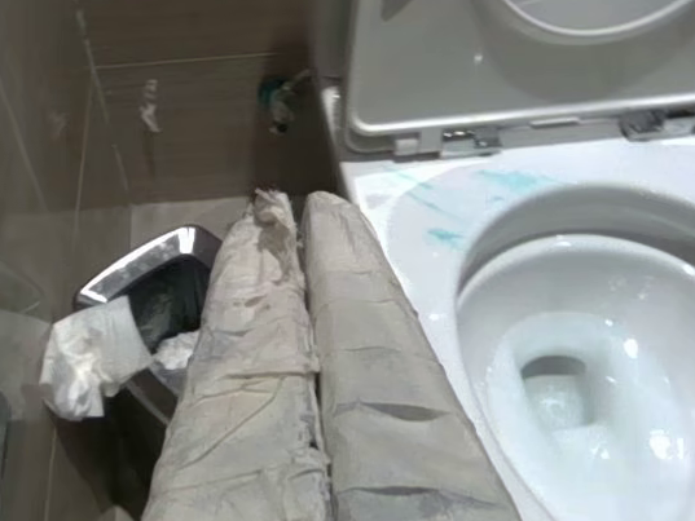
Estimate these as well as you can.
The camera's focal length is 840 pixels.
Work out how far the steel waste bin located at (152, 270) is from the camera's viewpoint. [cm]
It's about 87.6 cm away.
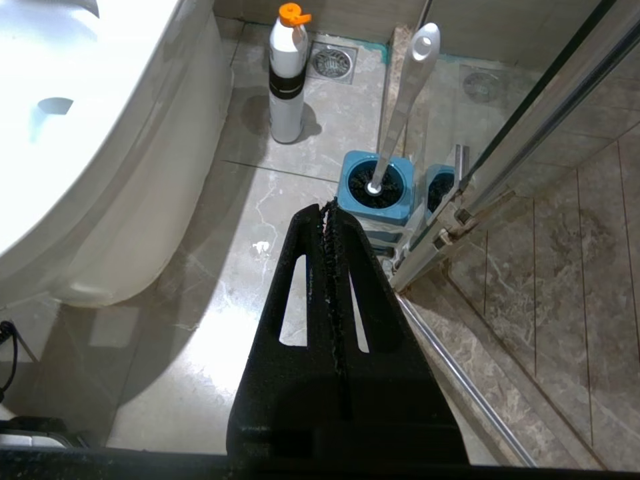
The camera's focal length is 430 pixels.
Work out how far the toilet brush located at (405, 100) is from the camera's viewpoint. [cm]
It's about 42.6 cm away.
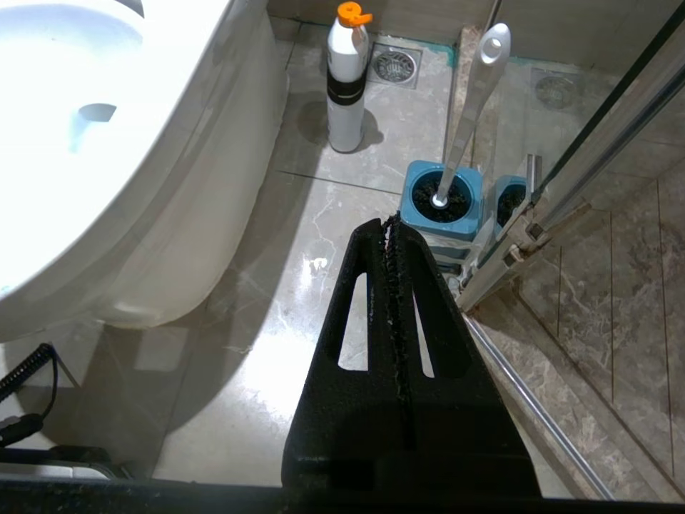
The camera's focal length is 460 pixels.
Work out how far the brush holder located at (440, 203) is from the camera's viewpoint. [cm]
It's about 60.3 cm away.
